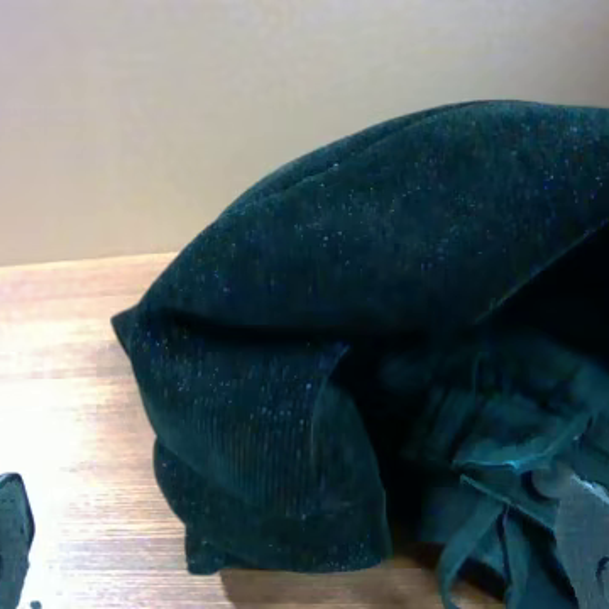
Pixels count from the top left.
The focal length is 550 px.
In the photo, the black garment at [482, 269] is found to the right of the gripper.
The up/down move of the end effector in its own frame that lines it up with the black garment at [482, 269] is 8 mm up.
By my estimate, the black garment at [482, 269] is 176 mm from the camera.
